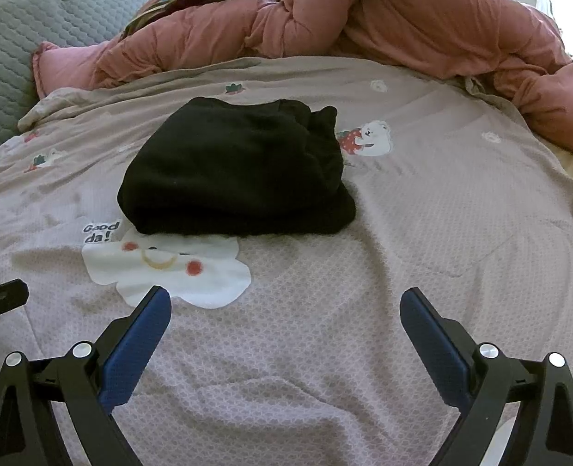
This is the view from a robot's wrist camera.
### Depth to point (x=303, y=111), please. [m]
around 0.314 m

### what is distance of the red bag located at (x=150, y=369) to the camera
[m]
not in this picture

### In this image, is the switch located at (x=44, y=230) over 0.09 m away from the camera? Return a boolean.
not in this picture

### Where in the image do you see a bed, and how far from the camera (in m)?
(x=450, y=231), 0.212 m

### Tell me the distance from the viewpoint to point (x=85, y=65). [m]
around 0.603 m

